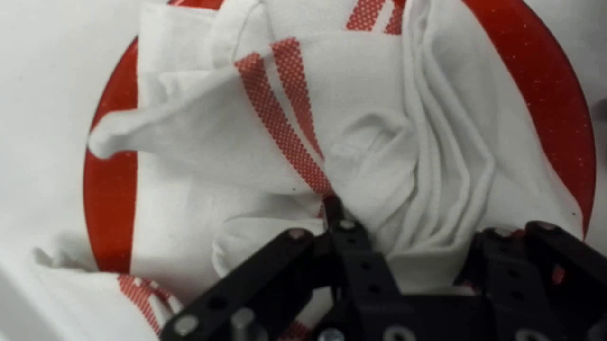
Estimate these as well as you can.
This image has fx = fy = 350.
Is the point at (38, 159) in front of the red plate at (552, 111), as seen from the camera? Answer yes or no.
No

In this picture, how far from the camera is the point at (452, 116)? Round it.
13 cm

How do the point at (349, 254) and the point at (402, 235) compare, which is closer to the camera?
The point at (349, 254)

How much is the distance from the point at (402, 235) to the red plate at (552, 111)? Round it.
10 cm

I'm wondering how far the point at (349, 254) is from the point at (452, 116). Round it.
7 cm

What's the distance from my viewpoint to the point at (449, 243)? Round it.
13 cm

